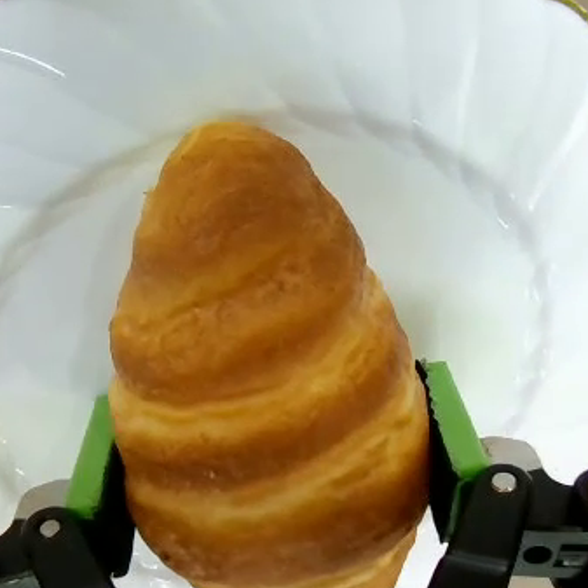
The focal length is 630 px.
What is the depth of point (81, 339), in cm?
13.4
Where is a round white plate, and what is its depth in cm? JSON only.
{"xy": [13, 203], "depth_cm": 11.6}
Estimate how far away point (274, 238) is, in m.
0.10
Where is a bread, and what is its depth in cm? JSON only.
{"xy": [255, 379], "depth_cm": 10.2}
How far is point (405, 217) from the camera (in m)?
0.13
